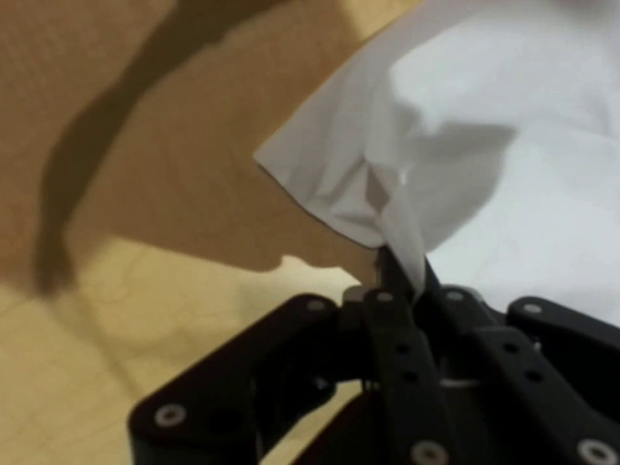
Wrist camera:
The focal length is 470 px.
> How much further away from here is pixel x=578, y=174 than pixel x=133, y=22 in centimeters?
3.6
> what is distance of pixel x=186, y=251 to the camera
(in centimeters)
16.0
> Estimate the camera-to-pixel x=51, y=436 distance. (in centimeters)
18.0
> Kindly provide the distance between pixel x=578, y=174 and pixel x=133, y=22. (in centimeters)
15.2
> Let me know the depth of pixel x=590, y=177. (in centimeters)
16.8
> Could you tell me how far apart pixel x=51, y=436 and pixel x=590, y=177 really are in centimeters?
22.1
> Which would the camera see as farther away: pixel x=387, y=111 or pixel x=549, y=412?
pixel x=387, y=111
